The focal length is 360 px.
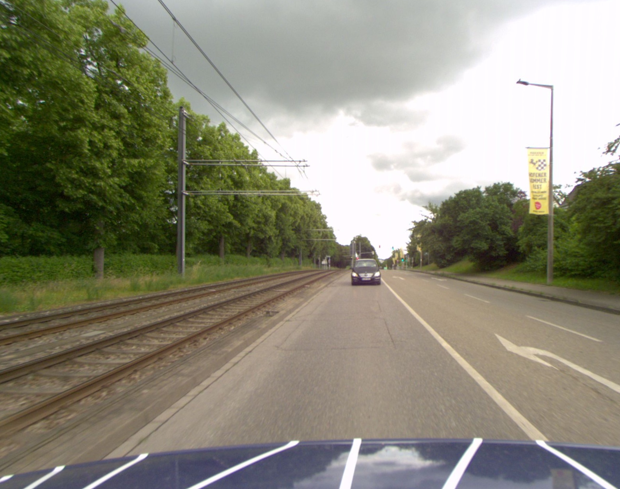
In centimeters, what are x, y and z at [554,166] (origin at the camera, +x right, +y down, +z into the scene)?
(1332, -423, 1786)

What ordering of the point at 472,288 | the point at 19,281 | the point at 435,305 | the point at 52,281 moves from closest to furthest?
the point at 435,305
the point at 19,281
the point at 52,281
the point at 472,288

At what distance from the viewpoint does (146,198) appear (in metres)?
21.1

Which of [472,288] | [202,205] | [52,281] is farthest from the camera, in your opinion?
[202,205]

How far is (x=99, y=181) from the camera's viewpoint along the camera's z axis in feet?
59.1

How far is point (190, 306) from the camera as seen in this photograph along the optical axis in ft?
46.2

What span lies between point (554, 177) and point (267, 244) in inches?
1426

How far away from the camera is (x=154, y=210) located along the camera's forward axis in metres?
23.5

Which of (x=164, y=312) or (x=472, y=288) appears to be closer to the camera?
(x=164, y=312)

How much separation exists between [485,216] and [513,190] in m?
5.19

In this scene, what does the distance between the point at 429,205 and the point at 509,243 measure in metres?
21.1

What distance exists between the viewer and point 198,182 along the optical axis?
28.4 m

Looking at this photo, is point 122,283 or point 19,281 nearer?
point 19,281

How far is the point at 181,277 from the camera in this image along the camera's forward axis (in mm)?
22956

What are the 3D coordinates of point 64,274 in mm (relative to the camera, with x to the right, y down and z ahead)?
(-10808, 1442, 17726)

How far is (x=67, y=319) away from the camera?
443 inches

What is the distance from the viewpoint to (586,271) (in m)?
16.4

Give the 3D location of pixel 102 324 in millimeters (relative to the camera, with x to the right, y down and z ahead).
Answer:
(-5424, 2185, 10341)

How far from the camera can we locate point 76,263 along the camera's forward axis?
61.5 feet

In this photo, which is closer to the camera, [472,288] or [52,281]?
[52,281]

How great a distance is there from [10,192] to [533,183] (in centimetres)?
2492

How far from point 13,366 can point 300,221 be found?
55373mm

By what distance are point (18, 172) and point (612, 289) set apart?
1045 inches
